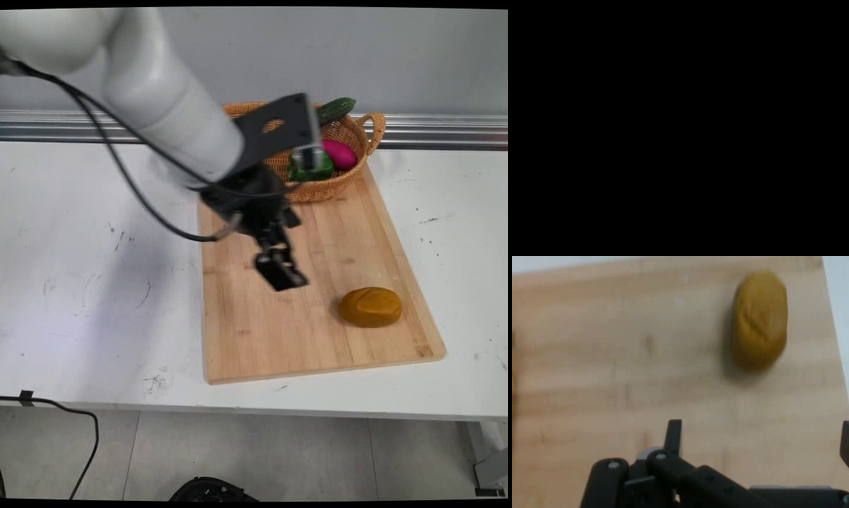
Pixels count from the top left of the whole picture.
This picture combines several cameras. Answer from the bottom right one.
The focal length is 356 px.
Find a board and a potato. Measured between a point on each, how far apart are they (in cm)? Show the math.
Board: at (600, 354), depth ≈ 38.2 cm
Potato: at (760, 319), depth ≈ 32.7 cm
Offset in the image plane ≈ 16.5 cm
Depth offset = 38.2 - 32.7 = 5.5 cm
Distance = sqrt(offset in the image plane^2 + depth offset^2) = sqrt(16.5^2 + 5.5^2) = 17.4 cm
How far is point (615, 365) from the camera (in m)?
0.38
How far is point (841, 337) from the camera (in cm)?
36.7
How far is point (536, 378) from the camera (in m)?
0.38
